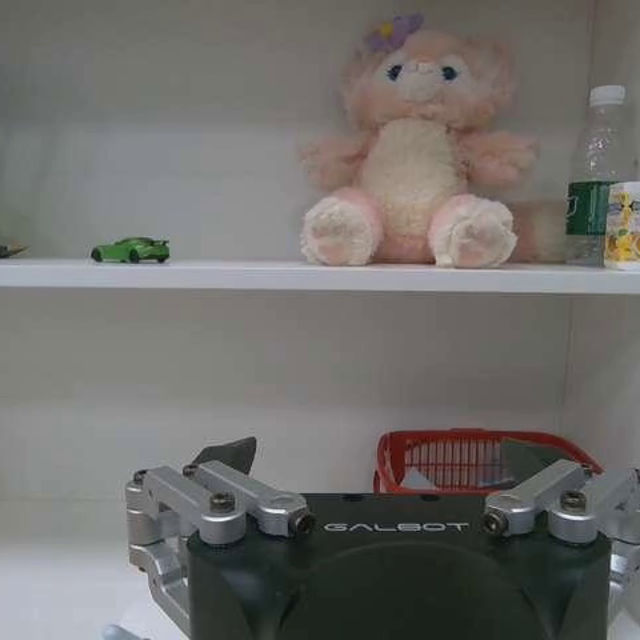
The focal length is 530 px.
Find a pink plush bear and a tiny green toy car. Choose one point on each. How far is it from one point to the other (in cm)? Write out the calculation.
Pink plush bear: pixel (423, 94), depth ≈ 53.4 cm
Tiny green toy car: pixel (130, 250), depth ≈ 50.0 cm
Offset across the image ≈ 32.9 cm
Depth offset = 53.4 - 50.0 = 3.4 cm
Distance = sqrt(offset across the image^2 + depth offset^2) = sqrt(32.9^2 + 3.4^2) = 33.1 cm
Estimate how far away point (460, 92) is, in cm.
54.2
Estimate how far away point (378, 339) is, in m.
0.696
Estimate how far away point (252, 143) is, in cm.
65.3
